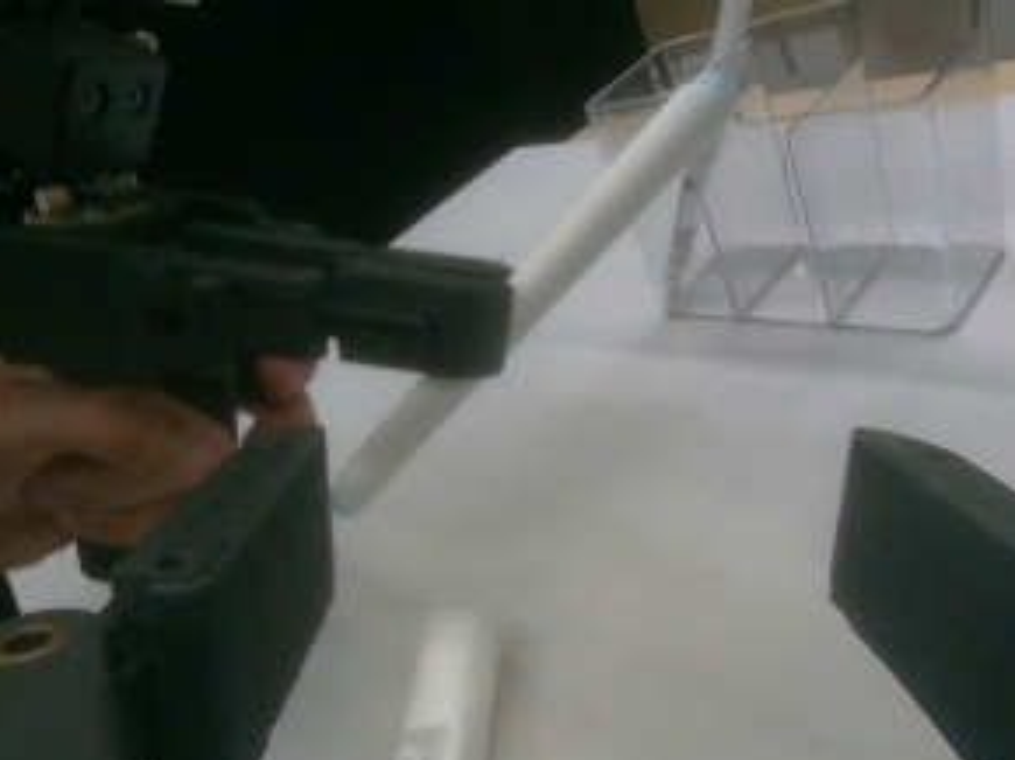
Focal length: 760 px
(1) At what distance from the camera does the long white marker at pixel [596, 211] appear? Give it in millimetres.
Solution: 175 millimetres.
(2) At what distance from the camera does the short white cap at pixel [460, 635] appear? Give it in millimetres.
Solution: 218 millimetres.
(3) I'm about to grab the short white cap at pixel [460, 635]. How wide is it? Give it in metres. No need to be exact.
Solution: 0.02 metres.
